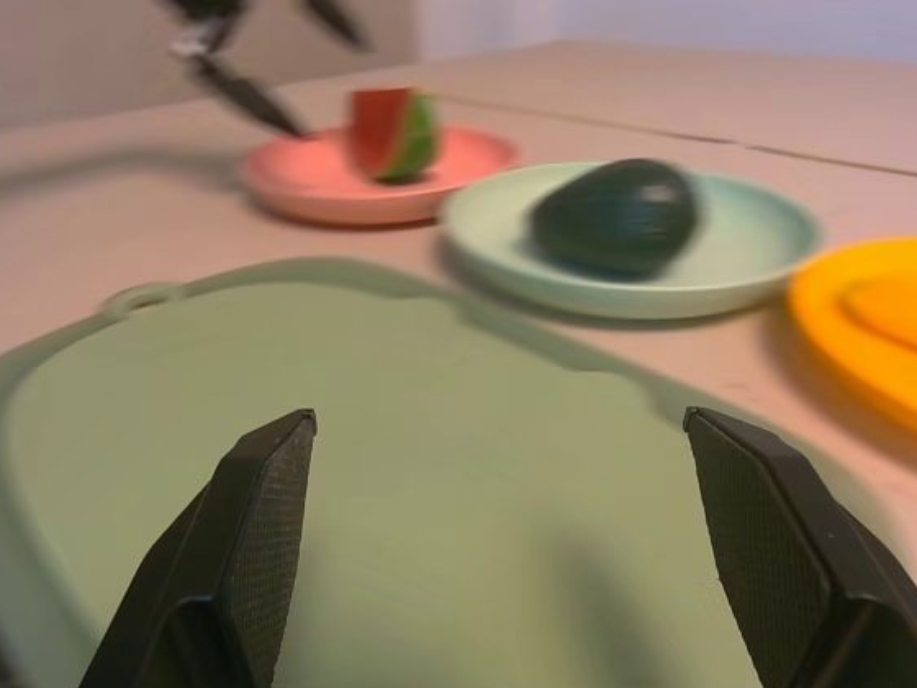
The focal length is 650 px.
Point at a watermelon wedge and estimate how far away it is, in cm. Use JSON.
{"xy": [393, 135], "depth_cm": 42.8}
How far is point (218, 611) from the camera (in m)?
0.078
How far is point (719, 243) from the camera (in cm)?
36.2
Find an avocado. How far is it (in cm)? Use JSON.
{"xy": [623, 220], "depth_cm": 29.2}
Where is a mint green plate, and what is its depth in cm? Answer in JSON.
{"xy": [757, 236], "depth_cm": 36.1}
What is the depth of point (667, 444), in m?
0.228
